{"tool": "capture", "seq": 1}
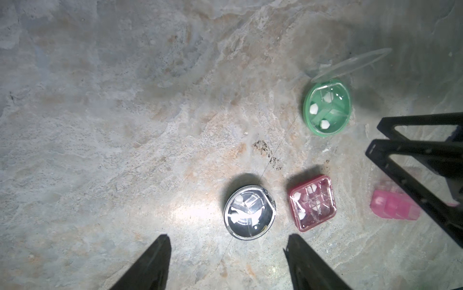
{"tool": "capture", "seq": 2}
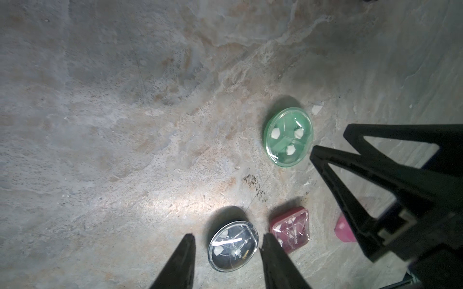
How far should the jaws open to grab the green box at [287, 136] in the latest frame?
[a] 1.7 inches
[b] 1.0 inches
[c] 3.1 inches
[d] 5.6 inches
c

